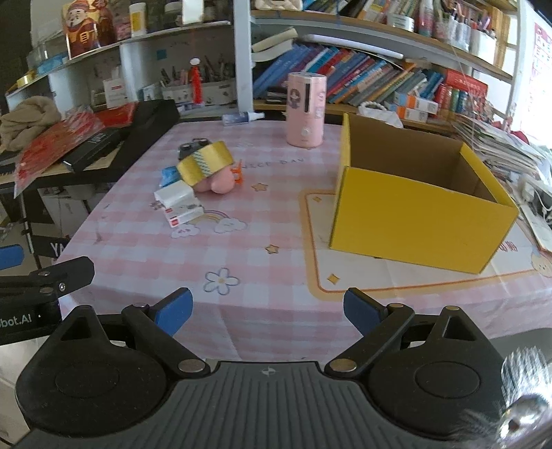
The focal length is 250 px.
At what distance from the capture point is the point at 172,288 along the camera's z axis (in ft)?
0.90

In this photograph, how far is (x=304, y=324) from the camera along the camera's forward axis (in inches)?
10.58

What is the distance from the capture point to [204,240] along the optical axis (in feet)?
1.09

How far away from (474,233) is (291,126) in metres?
0.42

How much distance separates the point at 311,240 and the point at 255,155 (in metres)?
0.26

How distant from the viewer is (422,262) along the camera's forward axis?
0.29 m

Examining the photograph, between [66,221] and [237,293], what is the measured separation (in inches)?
51.89

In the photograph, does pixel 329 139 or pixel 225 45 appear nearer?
pixel 329 139

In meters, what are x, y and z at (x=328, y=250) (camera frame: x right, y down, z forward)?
(0.079, 0.027, 0.319)

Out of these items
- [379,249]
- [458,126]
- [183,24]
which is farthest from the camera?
[458,126]

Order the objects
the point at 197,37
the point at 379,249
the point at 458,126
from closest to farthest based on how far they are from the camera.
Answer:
the point at 379,249, the point at 458,126, the point at 197,37

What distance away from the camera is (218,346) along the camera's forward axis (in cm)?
30.6

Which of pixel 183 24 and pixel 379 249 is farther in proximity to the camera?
pixel 183 24

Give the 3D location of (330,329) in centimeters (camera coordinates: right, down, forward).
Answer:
(7.3, 11.4, 27.2)

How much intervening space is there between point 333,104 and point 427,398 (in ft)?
2.73

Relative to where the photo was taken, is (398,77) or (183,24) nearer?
(183,24)

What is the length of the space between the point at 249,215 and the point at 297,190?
3.94 inches

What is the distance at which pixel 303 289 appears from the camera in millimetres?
276

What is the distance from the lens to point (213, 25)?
577 millimetres

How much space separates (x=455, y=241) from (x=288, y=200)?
25.1cm

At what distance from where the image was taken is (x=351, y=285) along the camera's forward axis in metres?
0.28

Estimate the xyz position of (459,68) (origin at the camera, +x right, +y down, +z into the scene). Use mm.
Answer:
(811, -673, 691)

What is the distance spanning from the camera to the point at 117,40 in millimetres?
587
